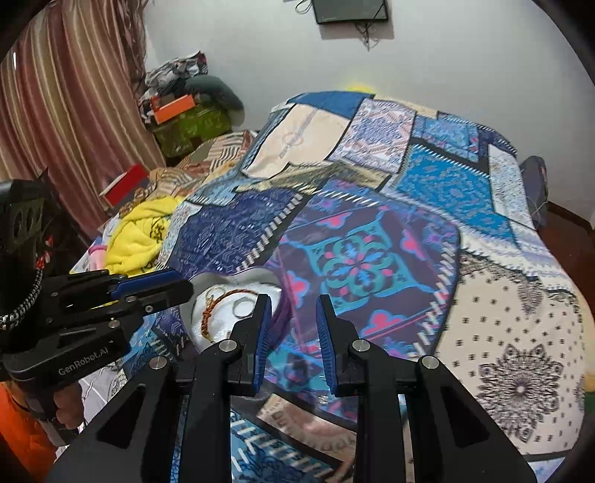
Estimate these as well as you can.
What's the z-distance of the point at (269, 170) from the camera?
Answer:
Somewhere near 19.6 inches.
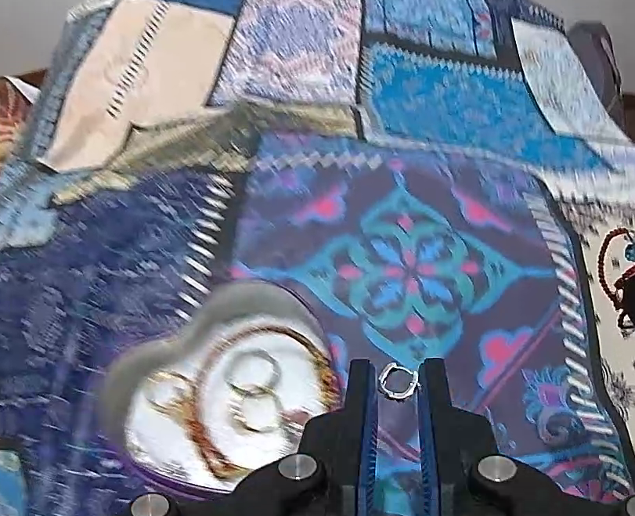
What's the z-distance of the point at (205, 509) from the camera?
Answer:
Somewhere near 2.9 inches.
